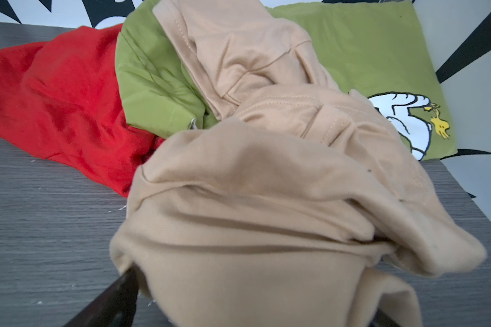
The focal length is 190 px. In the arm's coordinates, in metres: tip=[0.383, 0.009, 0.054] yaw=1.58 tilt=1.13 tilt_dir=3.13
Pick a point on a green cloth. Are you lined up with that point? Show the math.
Green cloth: pixel (368, 38)
Where the gripper would land if lowered vertically: (226, 292)
Error right in the image ~ 0.203 m
Error up in the image ~ 0.292 m
Image right, in the arm's axes = (cos(yaw), sin(yaw)) = (cos(1.58), sin(1.58)) = (-0.009, 1.000)
Image up, in the arm's axes = (-sin(yaw), cos(yaw)) = (-1.000, -0.009)
Move = error right * image right + error up * image up = 0.203 * (-0.009, 1.000) + 0.292 * (-1.000, -0.009) = (-0.294, 0.200) m
New position = tip + move = (0.383, 0.009) + (-0.294, 0.200) = (0.089, 0.209) m
Distance to move = sqrt((-0.294)**2 + 0.200**2) = 0.356 m
Lined up (within 0.02 m)? 0.356 >= 0.02, so no
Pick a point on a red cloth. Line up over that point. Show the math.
Red cloth: pixel (46, 100)
Where the gripper would land if lowered vertically: (226, 292)
Error right in the image ~ -0.172 m
Error up in the image ~ 0.143 m
Image right, in the arm's axes = (cos(yaw), sin(yaw)) = (cos(1.58), sin(1.58)) = (-0.009, 1.000)
Image up, in the arm's axes = (-sin(yaw), cos(yaw)) = (-1.000, -0.009)
Move = error right * image right + error up * image up = -0.172 * (-0.009, 1.000) + 0.143 * (-1.000, -0.009) = (-0.141, -0.173) m
New position = tip + move = (0.383, 0.009) + (-0.141, -0.173) = (0.242, -0.164) m
Distance to move = sqrt((-0.141)**2 + (-0.173)**2) = 0.223 m
Lined up before the move (within 0.02 m)? 0.223 >= 0.02, so no
